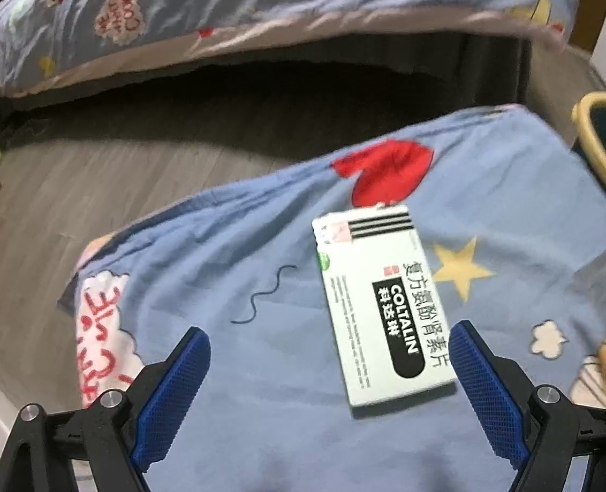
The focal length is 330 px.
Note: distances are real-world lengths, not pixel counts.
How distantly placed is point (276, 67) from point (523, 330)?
816 millimetres

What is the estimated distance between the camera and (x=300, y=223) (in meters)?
0.247

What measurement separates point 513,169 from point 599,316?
0.515ft

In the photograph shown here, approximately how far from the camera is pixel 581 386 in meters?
0.159

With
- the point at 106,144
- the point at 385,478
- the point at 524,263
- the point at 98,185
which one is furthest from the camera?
the point at 106,144

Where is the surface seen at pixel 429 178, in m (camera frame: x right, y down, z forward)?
(0.107, -0.058, 0.261)

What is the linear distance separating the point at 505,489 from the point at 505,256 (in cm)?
17.4

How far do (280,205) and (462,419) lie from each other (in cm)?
20.0

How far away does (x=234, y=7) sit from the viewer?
17.18 inches

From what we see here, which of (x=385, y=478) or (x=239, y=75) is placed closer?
(x=385, y=478)

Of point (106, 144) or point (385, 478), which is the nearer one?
point (385, 478)

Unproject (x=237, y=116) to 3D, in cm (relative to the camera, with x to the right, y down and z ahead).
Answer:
(-15.0, -29.0, 69.2)

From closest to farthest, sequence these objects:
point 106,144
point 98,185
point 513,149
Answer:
point 513,149 < point 98,185 < point 106,144

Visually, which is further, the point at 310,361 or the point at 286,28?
the point at 286,28

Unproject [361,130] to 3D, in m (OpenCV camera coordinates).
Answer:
(0.116, -0.233, 0.628)

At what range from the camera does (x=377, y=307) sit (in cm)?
19.7

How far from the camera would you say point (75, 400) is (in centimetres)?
42.2

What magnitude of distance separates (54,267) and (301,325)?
0.634 m

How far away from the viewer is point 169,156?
0.660m

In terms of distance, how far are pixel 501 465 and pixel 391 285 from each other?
147 millimetres

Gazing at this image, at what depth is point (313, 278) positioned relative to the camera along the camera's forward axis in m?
0.231

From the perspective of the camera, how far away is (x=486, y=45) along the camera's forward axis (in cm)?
37.9

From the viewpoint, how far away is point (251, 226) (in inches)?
9.69
